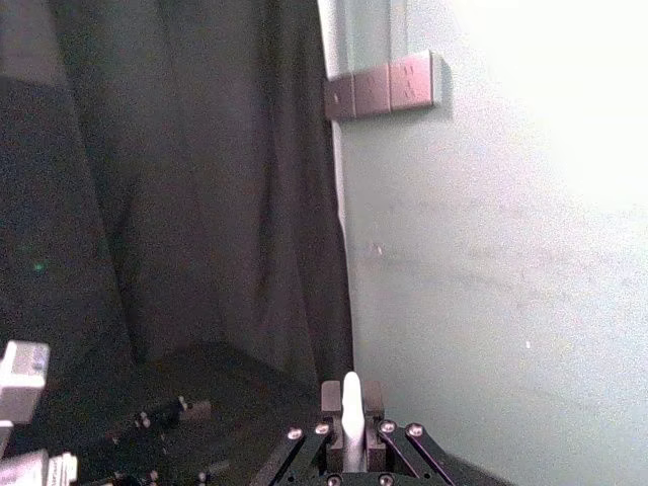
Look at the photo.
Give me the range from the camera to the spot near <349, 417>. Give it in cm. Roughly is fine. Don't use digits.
Fourteen centimetres
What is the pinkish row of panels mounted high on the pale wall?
wall switches or sockets
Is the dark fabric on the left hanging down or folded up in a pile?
hanging down
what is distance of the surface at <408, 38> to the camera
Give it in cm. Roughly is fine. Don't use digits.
Seventy-six centimetres
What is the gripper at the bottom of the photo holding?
It is holding a slim white object with a rounded tip.
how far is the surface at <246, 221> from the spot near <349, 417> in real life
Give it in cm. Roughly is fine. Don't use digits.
Seventy-eight centimetres
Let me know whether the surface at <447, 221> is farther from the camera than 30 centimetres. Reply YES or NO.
YES
